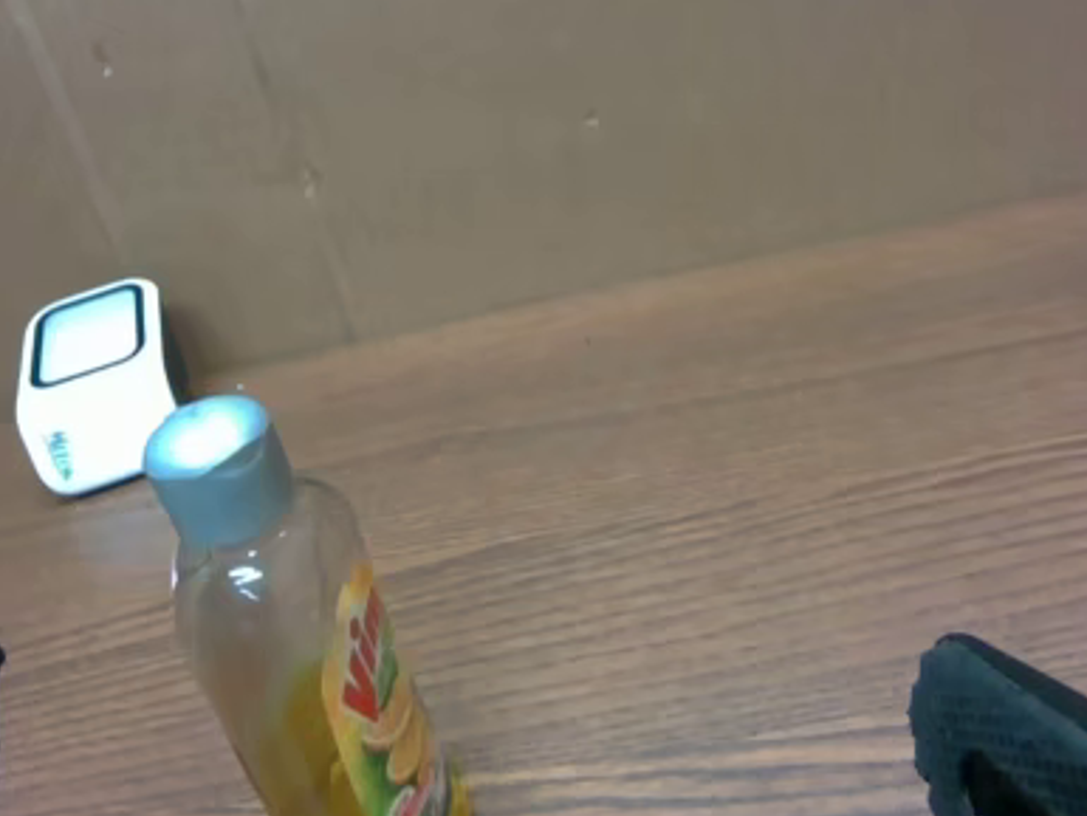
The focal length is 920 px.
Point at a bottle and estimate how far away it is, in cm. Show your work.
Position in the image: (280, 622)
Endpoints: (199, 679), (382, 605)
Span in pixels = sqrt((382 - 199)^2 + (679 - 605)^2) = 197 px
Actual span: about 4.8 cm
Depth = focal length * actual span / span in pixels = 920 * 4.8 / 197 = 22.4 cm
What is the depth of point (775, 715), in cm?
29.5
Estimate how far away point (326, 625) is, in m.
0.224
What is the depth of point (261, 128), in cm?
59.7
